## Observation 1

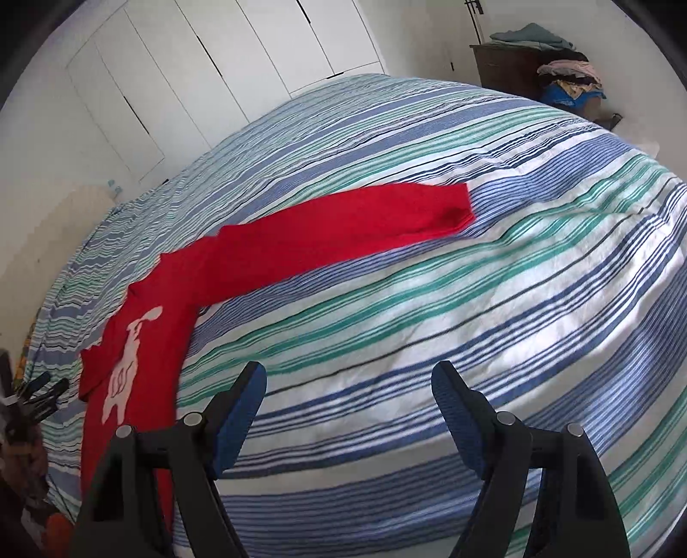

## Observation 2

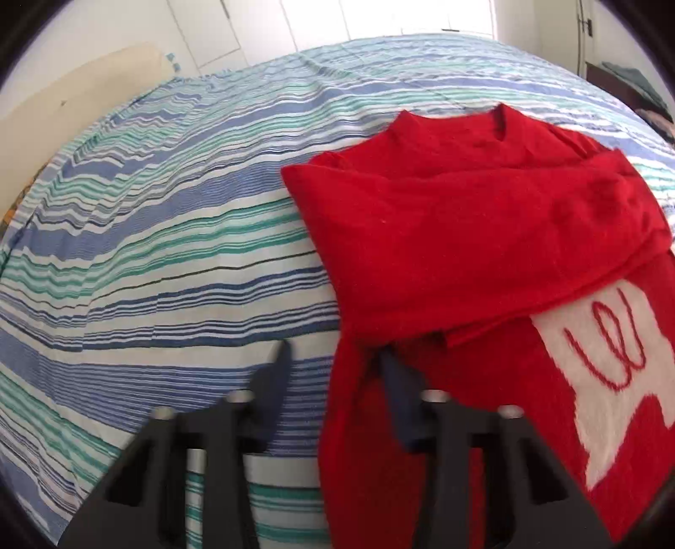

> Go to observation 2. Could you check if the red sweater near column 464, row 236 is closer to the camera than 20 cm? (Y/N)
Y
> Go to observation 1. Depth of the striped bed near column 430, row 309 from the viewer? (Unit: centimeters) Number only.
17.5
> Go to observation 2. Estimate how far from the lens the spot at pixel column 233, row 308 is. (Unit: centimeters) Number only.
15.9
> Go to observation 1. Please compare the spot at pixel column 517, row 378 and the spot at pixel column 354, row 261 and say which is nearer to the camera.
spot at pixel column 517, row 378
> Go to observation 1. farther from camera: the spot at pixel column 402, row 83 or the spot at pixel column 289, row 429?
spot at pixel column 402, row 83
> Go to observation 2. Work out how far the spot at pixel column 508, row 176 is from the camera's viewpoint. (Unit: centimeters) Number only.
14.6
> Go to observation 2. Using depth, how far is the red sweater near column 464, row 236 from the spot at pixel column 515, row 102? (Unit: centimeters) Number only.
31.7
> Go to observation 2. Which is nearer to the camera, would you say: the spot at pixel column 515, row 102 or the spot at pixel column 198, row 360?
spot at pixel column 198, row 360
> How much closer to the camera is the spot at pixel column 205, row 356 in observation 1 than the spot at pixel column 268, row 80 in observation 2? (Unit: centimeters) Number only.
33.9
